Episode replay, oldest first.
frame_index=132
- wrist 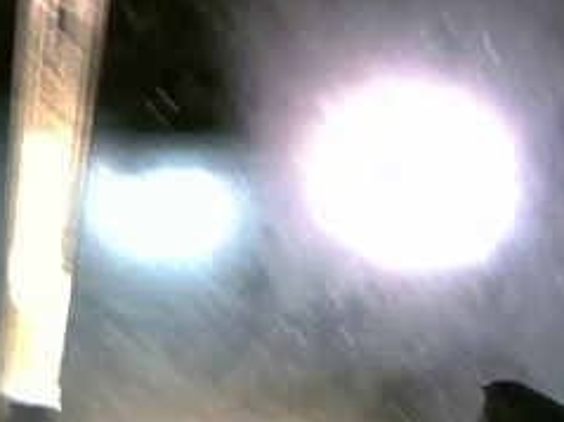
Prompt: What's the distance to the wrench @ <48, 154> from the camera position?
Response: 14.3 centimeters

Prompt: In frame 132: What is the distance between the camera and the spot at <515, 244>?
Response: 17.2 centimeters

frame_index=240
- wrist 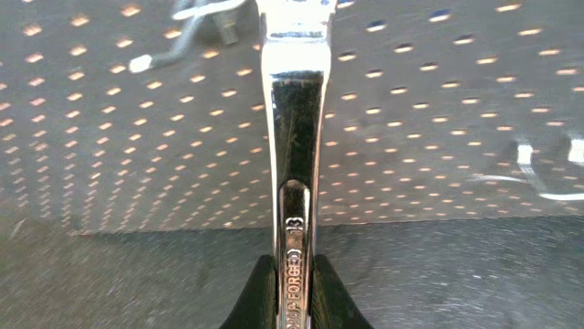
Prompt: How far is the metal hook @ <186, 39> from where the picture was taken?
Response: 13.6 centimeters

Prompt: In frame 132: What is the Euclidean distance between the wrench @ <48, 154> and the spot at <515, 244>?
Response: 9.6 centimeters

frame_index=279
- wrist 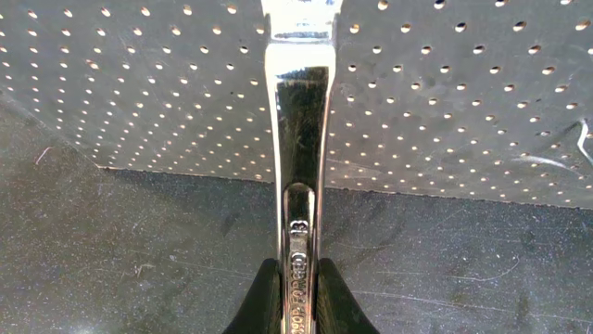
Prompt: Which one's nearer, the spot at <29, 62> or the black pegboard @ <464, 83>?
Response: the black pegboard @ <464, 83>

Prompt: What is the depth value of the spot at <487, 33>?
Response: 14.7 centimeters

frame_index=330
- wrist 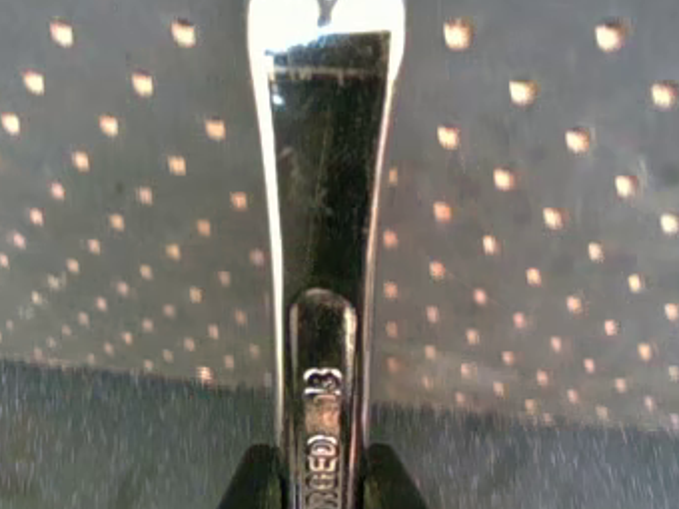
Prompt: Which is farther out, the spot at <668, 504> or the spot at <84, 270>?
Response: the spot at <668, 504>

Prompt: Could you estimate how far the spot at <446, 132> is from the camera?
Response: 13.8 centimeters

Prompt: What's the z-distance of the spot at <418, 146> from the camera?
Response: 14.1 centimeters

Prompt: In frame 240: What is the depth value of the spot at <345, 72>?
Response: 14.7 centimeters

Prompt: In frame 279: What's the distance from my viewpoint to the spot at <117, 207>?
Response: 34.0 centimeters

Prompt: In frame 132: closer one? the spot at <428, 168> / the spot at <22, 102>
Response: the spot at <22, 102>

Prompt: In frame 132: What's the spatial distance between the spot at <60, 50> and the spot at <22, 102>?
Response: 1.2 centimeters

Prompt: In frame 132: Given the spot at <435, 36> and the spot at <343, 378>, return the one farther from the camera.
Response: the spot at <343, 378>

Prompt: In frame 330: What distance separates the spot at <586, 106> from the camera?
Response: 12.6 centimeters

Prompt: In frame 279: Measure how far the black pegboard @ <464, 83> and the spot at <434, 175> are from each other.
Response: 10.8 centimeters

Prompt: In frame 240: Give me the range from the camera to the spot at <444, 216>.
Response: 27.3 centimeters

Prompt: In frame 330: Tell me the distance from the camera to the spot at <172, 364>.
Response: 26.7 centimeters

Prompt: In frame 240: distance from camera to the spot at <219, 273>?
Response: 29.8 centimeters

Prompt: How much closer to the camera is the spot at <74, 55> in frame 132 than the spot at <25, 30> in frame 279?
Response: 5.7 centimeters

